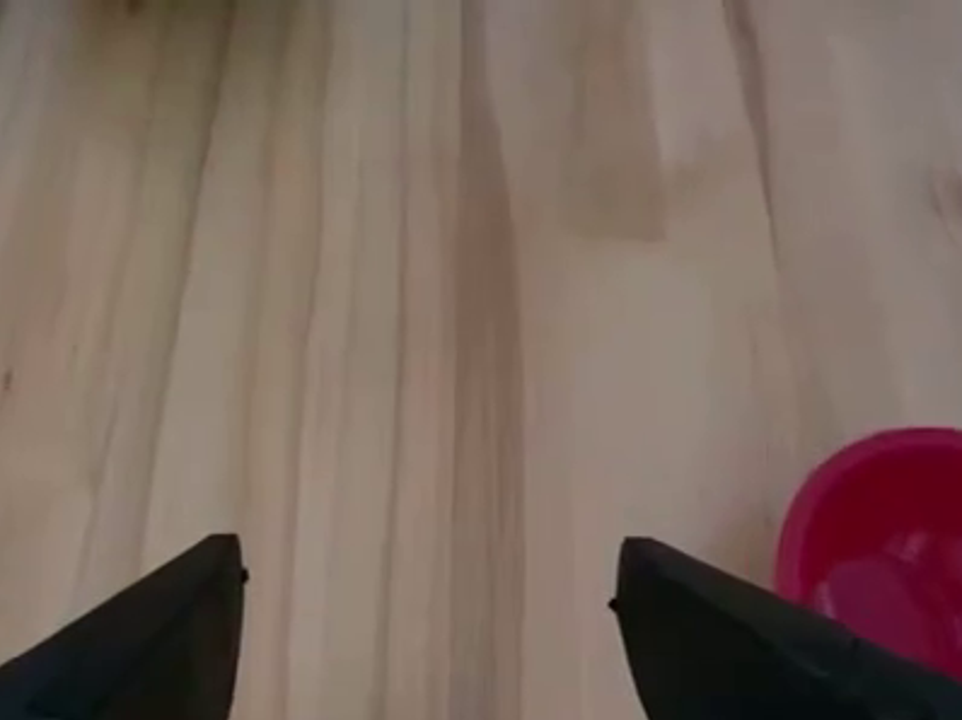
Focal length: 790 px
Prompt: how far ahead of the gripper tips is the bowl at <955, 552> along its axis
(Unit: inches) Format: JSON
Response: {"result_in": 6.1}

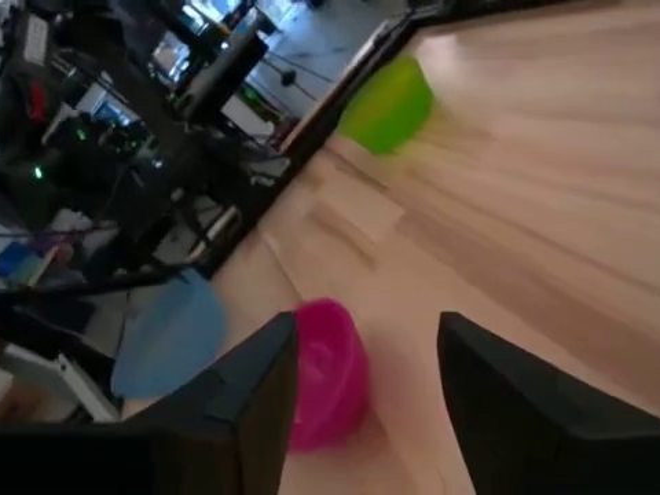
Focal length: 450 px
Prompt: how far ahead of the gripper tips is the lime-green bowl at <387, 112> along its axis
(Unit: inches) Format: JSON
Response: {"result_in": 16.6}

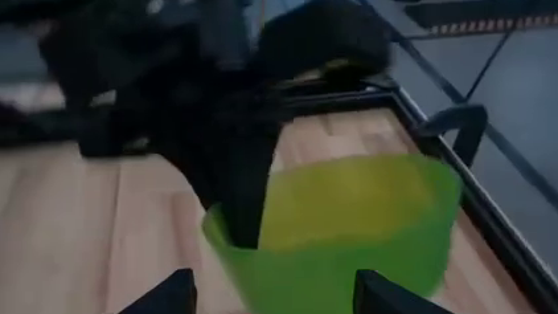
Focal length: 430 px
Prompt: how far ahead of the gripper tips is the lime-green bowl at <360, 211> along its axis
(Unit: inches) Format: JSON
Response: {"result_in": 6.0}

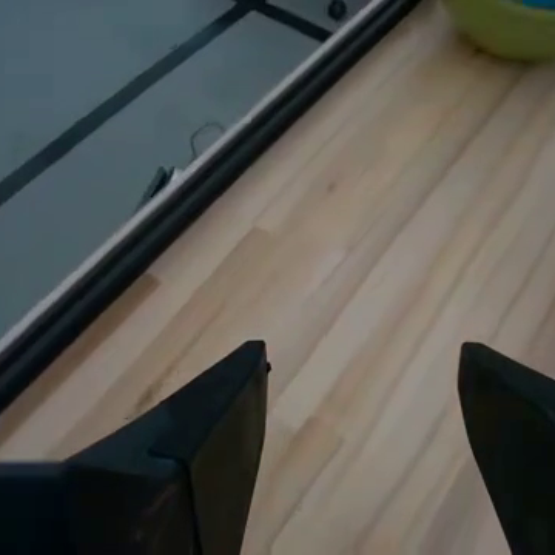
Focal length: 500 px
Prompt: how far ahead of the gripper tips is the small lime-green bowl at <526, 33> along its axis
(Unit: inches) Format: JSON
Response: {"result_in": 14.5}

